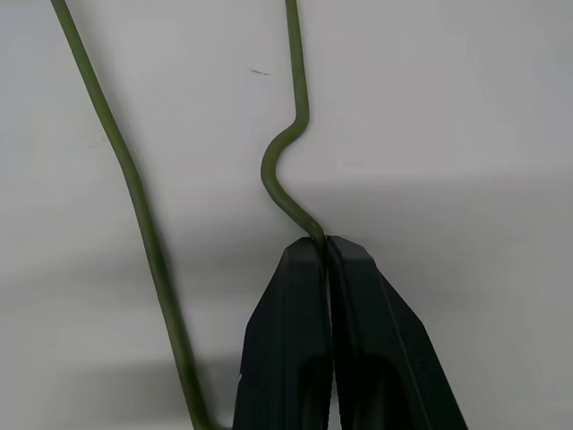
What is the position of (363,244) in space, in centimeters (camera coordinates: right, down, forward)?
(2.2, 0.8, 10.1)

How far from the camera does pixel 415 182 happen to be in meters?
0.106

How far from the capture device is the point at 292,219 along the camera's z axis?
0.099m

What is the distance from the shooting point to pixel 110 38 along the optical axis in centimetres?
10.6

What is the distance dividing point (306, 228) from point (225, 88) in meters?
0.049

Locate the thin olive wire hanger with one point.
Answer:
(269, 169)

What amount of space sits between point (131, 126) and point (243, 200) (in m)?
0.039

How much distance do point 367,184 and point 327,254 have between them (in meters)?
0.029

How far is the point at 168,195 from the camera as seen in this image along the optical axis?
0.100 metres

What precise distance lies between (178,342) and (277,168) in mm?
54

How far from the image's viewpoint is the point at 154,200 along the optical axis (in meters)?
0.100

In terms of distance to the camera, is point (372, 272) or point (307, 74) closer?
point (372, 272)

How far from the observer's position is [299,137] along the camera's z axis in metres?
0.105

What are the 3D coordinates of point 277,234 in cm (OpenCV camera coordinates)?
(-0.2, 0.5, 10.0)

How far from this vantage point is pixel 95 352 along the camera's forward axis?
0.092 m

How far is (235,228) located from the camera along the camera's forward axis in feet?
0.327
